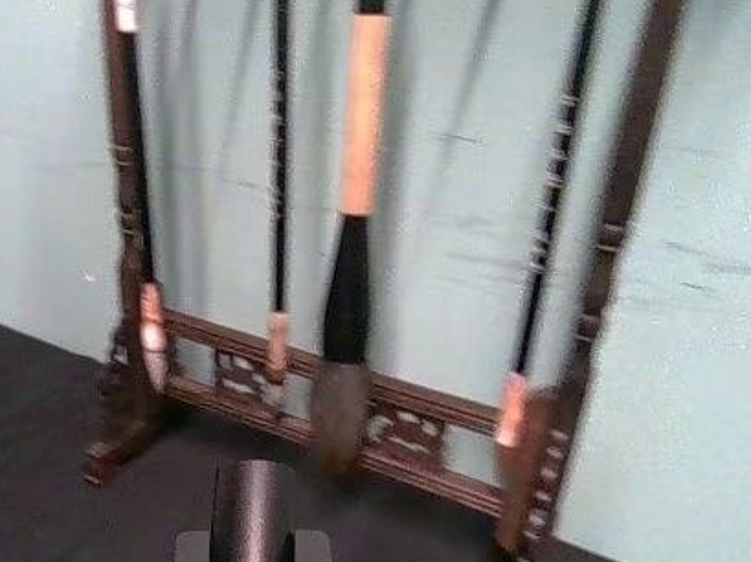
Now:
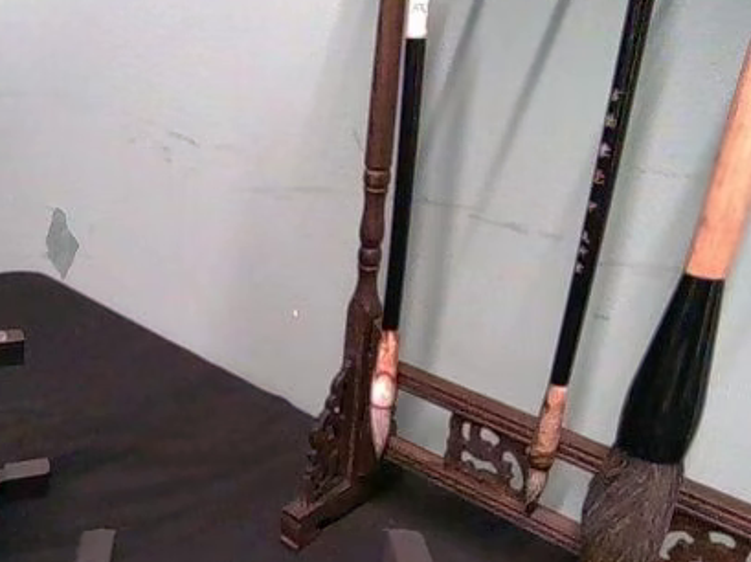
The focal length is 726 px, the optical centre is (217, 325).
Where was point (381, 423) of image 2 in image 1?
[156, 364]
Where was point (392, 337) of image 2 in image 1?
[153, 288]
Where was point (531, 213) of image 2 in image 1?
[260, 172]
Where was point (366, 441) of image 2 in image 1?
[147, 382]
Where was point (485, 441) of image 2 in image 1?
[239, 367]
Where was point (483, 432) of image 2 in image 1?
[236, 360]
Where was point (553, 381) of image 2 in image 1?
[273, 309]
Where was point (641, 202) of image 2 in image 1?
[335, 157]
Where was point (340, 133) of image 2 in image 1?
[103, 111]
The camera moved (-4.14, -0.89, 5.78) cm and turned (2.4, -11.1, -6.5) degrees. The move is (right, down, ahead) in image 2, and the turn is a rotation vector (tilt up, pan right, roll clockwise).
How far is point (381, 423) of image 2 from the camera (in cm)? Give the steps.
Same point in image 1: (156, 364)
Lens distortion: small
Corrected for the turn = (156, 364) rotated by (-2.4, 11.1, 6.5) degrees = (291, 396)
Shift in x = 291 - 381 = -90 px
Pixels from centre = 291 - 217 = 74 px
Depth = (focal length * move right - pixels from centre * move ahead) / shift = (726 * (-4.14) - 74 * 5.78) / (-90) = (-3005.64 - 427.72) / (-90) = -3433.36 / (-90) = 38.1 cm
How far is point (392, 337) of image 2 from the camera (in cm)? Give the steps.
Same point in image 1: (153, 288)
Lens distortion: small
Corrected for the turn = (153, 288) rotated by (-2.4, 11.1, 6.5) degrees = (297, 319)
Shift in x = 297 - 392 = -95 px
Pixels from centre = 297 - 217 = 80 px
Depth = (focal length * move right - pixels from centre * move ahead) / shift = (726 * (-4.14) - 80 * 5.78) / (-95) = (-3005.64 - 462.4) / (-95) = -3468.04 / (-95) = 36.5 cm
